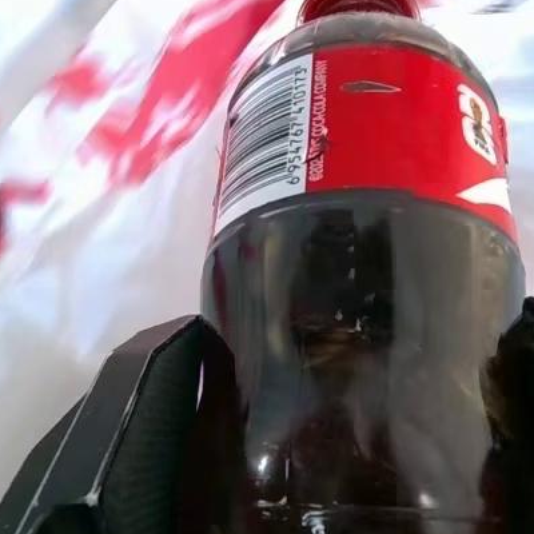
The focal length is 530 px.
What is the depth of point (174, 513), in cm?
7.7
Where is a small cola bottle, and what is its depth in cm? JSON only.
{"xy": [366, 475], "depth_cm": 6.8}
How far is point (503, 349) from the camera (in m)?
0.082
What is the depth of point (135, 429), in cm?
6.7
